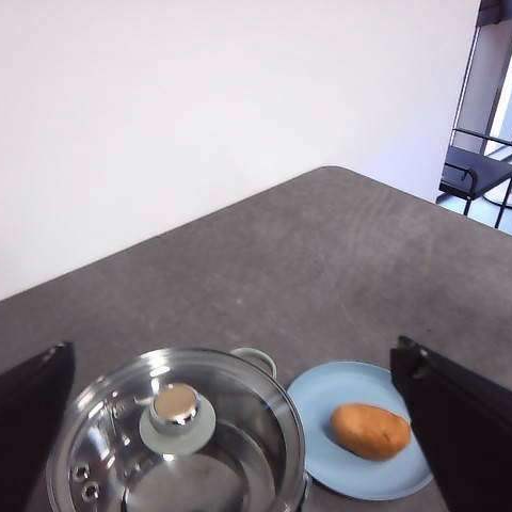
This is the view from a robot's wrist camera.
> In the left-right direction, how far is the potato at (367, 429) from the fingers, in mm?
27mm to the right
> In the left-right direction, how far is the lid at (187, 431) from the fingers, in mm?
42mm to the left
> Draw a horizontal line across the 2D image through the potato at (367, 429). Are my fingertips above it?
yes
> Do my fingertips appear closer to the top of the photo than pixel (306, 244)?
no
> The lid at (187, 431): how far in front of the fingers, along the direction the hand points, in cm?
23.8cm
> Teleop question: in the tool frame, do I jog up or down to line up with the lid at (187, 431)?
down
